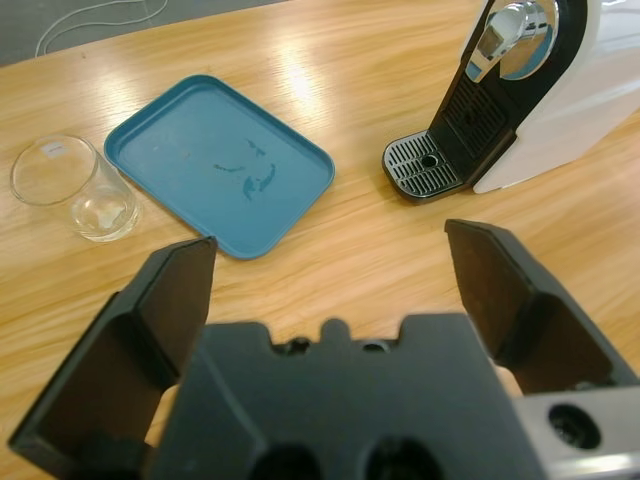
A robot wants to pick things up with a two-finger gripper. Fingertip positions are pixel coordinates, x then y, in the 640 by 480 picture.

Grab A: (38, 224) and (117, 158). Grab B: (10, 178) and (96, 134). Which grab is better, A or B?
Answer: A

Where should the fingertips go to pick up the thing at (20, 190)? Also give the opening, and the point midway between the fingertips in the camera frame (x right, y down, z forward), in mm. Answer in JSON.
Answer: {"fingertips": [[32, 219], [112, 153]], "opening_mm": 90, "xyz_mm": [-233, -68, 270]}

